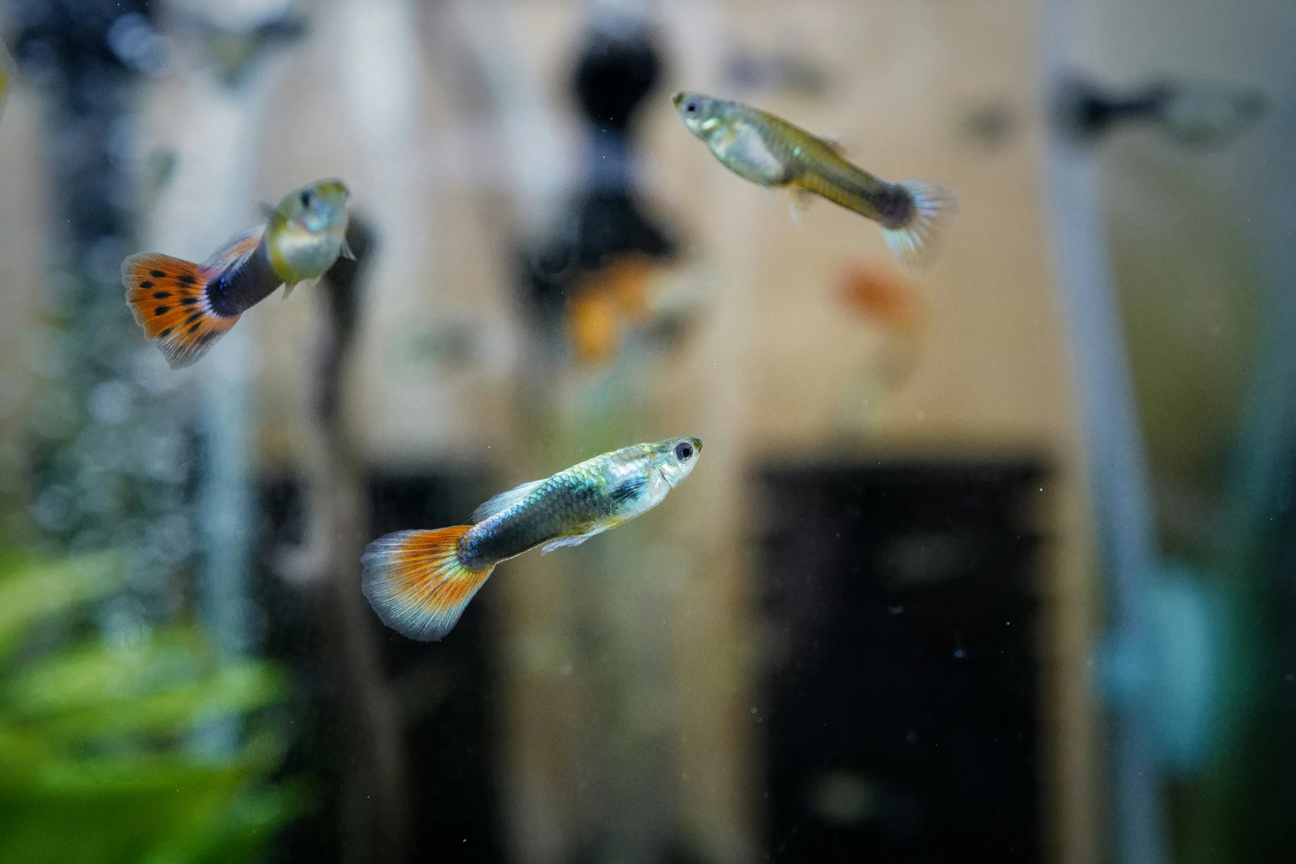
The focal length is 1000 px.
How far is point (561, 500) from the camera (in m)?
0.093
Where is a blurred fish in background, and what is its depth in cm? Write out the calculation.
Position in the image: (817, 170)
Edge pixels: (671, 100), (938, 230)
Size in the image = sqrt((938 - 671)^2 + (230 - 100)^2) = 297 px
Physical size ≈ 3.2 cm
Depth = focal length * physical size / size in the image = 1000 * 3.2 / 297 = 10.8 cm
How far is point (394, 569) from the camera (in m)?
0.092
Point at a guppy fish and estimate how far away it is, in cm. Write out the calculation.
Position in the image: (513, 529)
Edge pixels: (371, 601), (700, 443)
Size in the image = sqrt((700 - 371)^2 + (601 - 443)^2) = 365 px
Physical size ≈ 3.4 cm
Depth = focal length * physical size / size in the image = 1000 * 3.4 / 365 = 9.3 cm
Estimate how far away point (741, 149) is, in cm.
10.8
